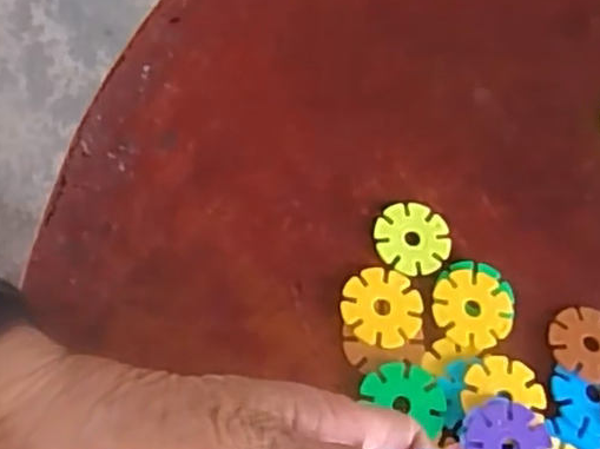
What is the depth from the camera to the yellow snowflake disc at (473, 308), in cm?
30.1
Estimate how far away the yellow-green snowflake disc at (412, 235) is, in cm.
31.1
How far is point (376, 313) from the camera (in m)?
0.297
